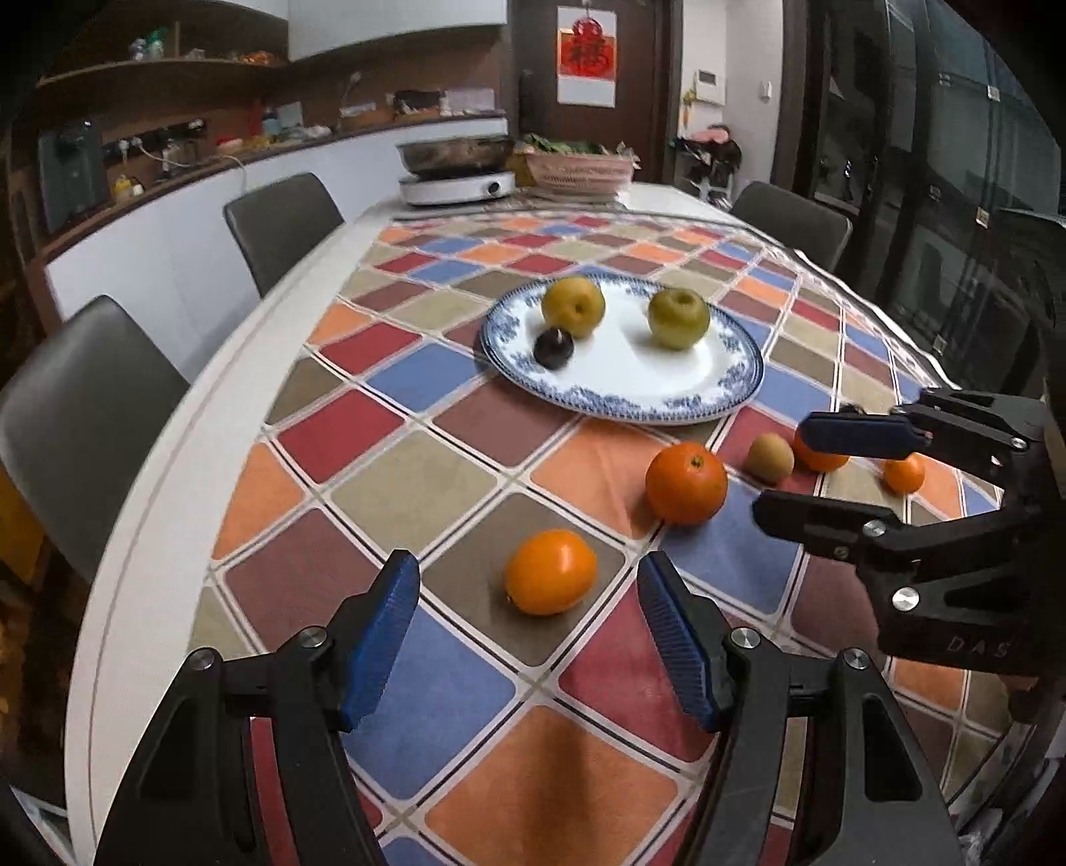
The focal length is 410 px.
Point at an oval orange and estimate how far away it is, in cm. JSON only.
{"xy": [549, 571], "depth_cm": 14.9}
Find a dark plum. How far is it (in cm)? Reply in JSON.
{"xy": [554, 347], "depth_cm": 26.4}
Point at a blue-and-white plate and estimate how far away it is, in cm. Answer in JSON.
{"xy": [725, 390], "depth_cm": 24.9}
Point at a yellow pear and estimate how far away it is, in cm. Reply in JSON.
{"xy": [572, 307], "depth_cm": 28.1}
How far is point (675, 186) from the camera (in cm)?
187.6
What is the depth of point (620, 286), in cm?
36.5
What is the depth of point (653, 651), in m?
0.147
